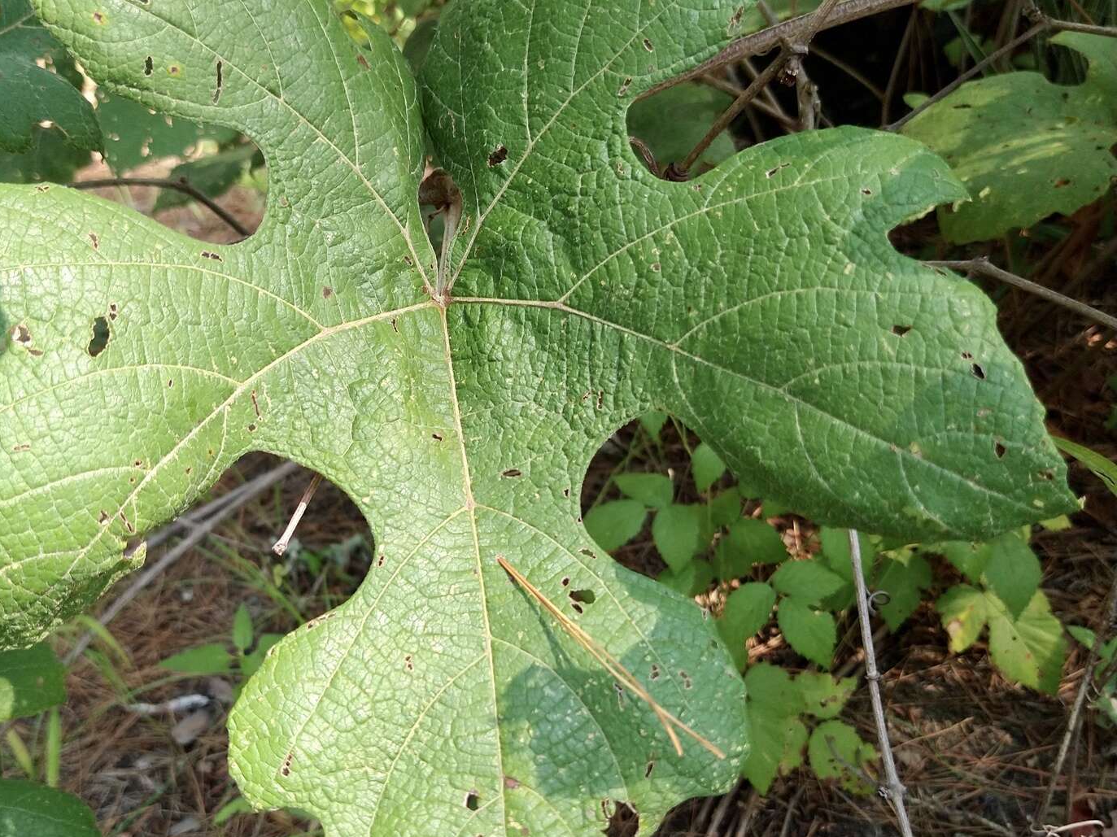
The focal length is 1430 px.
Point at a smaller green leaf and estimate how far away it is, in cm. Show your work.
Position in the image: (1027, 643)
Endpoints: (992, 596), (1049, 691)
Span in pixels = sqrt((1049 - 992)^2 + (691 - 596)^2) = 111 px
True span: about 2.8 cm
Distance = focal length * true span / span in pixels = 1430 * 2.8 / 111 = 36.1 cm
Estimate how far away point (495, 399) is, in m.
0.250
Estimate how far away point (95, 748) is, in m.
0.450
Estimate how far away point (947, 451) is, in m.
0.200
